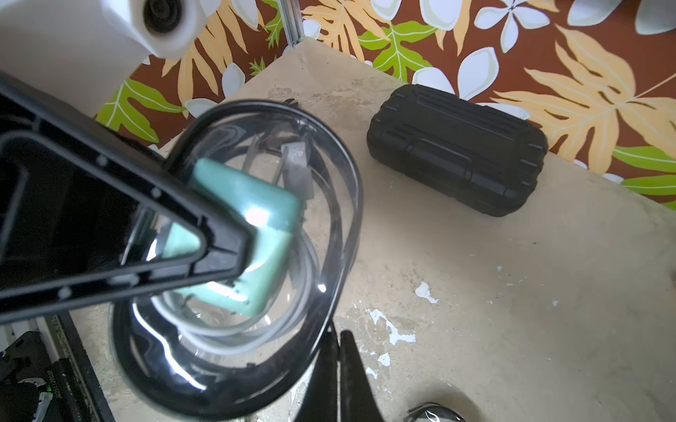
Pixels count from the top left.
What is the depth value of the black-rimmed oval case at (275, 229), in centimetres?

Close to 8.4 centimetres.

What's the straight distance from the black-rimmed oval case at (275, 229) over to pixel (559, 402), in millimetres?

383 millimetres

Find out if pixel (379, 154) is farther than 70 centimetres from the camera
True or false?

false

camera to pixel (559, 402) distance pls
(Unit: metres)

About 0.267 metres from the camera.

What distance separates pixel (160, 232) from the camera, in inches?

The depth is 3.2 inches.

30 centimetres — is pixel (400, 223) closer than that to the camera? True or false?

false

